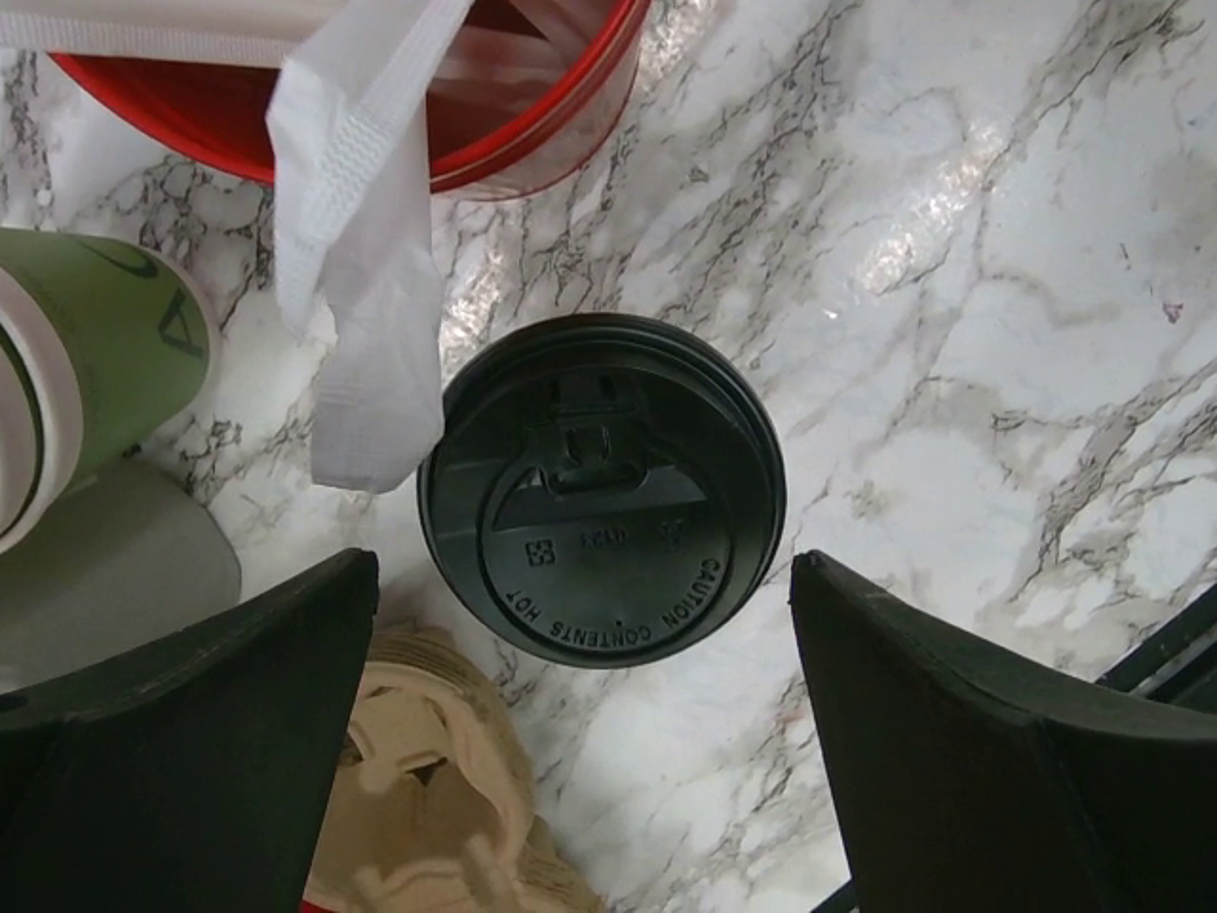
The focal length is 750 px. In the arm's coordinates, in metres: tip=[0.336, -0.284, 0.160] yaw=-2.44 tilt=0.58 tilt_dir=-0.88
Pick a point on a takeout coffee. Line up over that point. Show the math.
Takeout coffee: pixel (603, 491)
Where the gripper would land: (585, 514)
Error right in the picture ≈ 0.005 m
Error up in the picture ≈ 0.005 m
Picture right, in the arm's axes = (cos(yaw), sin(yaw)) = (cos(-2.44), sin(-2.44)) = (-0.764, -0.645)
Picture up, in the arm's axes = (-sin(yaw), cos(yaw)) = (0.645, -0.764)
Move = error right × picture right + error up × picture up = 0.005 × (-0.764, -0.645) + 0.005 × (0.645, -0.764) = (-0.001, -0.007) m
Goal = tip + move = (0.336, -0.284) + (-0.001, -0.007) = (0.335, -0.291) m
Distance to move = √((-0.001)² + (-0.007)²) = 0.007 m
Lined up to begin with (within 0.02 m)? 0.007 < 0.02, so yes
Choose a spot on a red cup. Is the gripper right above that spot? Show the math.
Red cup: pixel (506, 145)
Where the gripper would land: (585, 514)
Error right in the picture ≈ -0.010 m
Error up in the picture ≈ 0.075 m
Picture right, in the arm's axes = (cos(yaw), sin(yaw)) = (cos(-2.44), sin(-2.44)) = (-0.764, -0.645)
Picture up, in the arm's axes = (-sin(yaw), cos(yaw)) = (0.645, -0.764)
Move = error right × picture right + error up × picture up = -0.010 × (-0.764, -0.645) + 0.075 × (0.645, -0.764) = (0.056, -0.051) m
Goal = tip + move = (0.336, -0.284) + (0.056, -0.051) = (0.392, -0.335) m
Distance to move = √(0.056² + (-0.051)²) = 0.076 m
Lined up (within 0.02 m)? 0.076 ≥ 0.02, so no
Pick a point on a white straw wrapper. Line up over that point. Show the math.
White straw wrapper: pixel (364, 284)
Where the gripper would land: (585, 514)
Error right in the picture ≈ -0.023 m
Error up in the picture ≈ 0.056 m
Picture right, in the arm's axes = (cos(yaw), sin(yaw)) = (cos(-2.44), sin(-2.44)) = (-0.764, -0.645)
Picture up, in the arm's axes = (-sin(yaw), cos(yaw)) = (0.645, -0.764)
Move = error right × picture right + error up × picture up = -0.023 × (-0.764, -0.645) + 0.056 × (0.645, -0.764) = (0.054, -0.028) m
Goal = tip + move = (0.336, -0.284) + (0.054, -0.028) = (0.390, -0.312) m
Distance to move = √(0.054² + (-0.028)²) = 0.061 m
Lined up to begin with (within 0.02 m)? 0.061 ≥ 0.02, so no
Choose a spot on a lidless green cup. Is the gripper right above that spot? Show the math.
Lidless green cup: pixel (94, 364)
Where the gripper would land: (585, 514)
Error right in the picture ≈ -0.129 m
Error up in the picture ≈ 0.030 m
Picture right, in the arm's axes = (cos(yaw), sin(yaw)) = (cos(-2.44), sin(-2.44)) = (-0.764, -0.645)
Picture up, in the arm's axes = (-sin(yaw), cos(yaw)) = (0.645, -0.764)
Move = error right × picture right + error up × picture up = -0.129 × (-0.764, -0.645) + 0.030 × (0.645, -0.764) = (0.118, 0.060) m
Goal = tip + move = (0.336, -0.284) + (0.118, 0.060) = (0.454, -0.224) m
Distance to move = √(0.118² + 0.060²) = 0.132 m
Lined up (within 0.02 m)? 0.132 ≥ 0.02, so no
